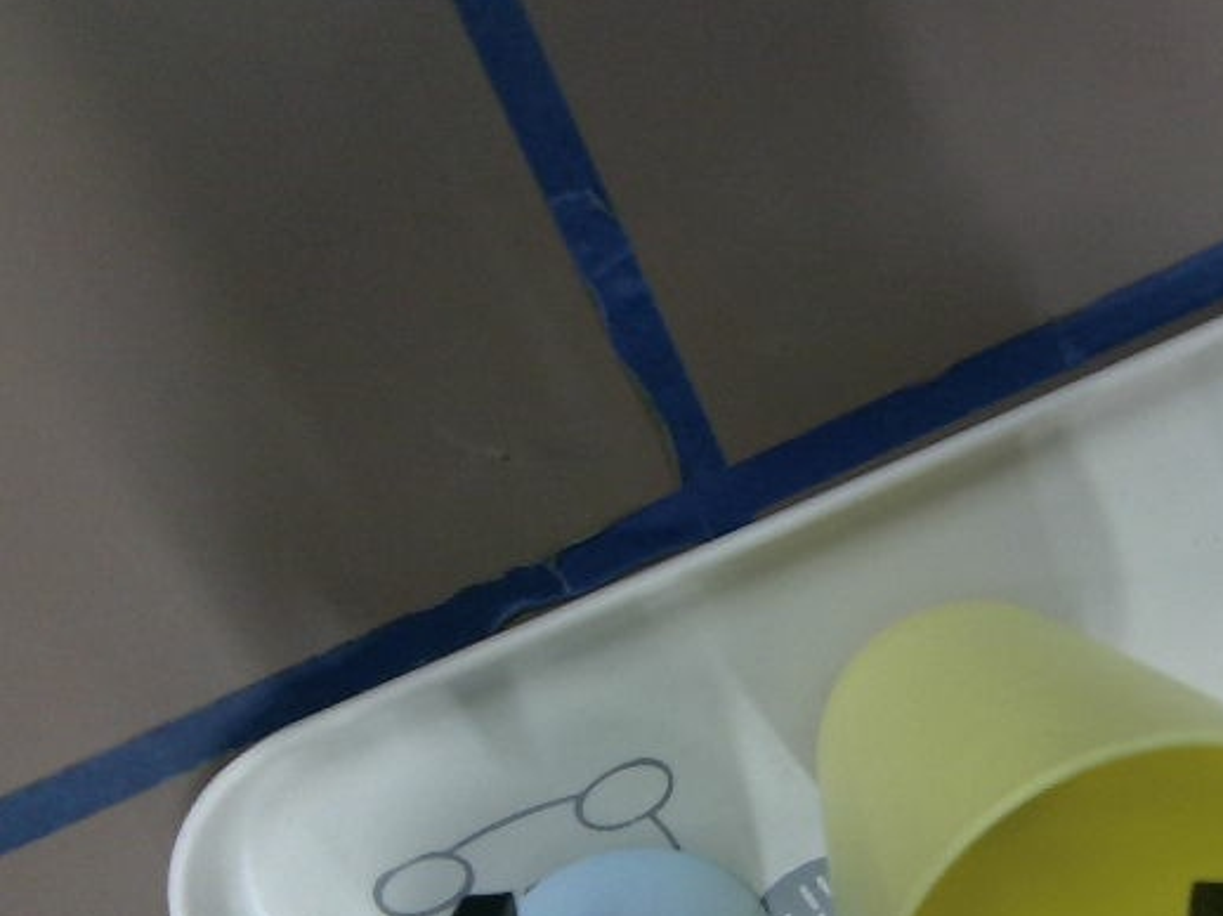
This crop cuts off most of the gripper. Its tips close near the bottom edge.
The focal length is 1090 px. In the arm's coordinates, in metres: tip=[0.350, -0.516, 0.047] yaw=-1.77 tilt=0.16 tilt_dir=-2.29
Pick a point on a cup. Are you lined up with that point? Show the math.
Cup: at (1030, 792)
Where the gripper would land: (847, 911)
Error right in the image ≈ 0.018 m
Error up in the image ≈ 0.028 m
Image right, in the arm's axes = (cos(yaw), sin(yaw)) = (cos(-1.77), sin(-1.77)) = (-0.198, -0.980)
Image up, in the arm's axes = (-sin(yaw), cos(yaw)) = (0.980, -0.198)
Move = error right * image right + error up * image up = 0.018 * (-0.198, -0.980) + 0.028 * (0.980, -0.198) = (0.024, -0.023) m
Goal = tip + move = (0.350, -0.516) + (0.024, -0.023) = (0.374, -0.539) m
Length of the move = sqrt(0.024^2 + (-0.023)^2) = 0.033 m
Lined up (within 0.02 m)? 0.033 >= 0.02, so no
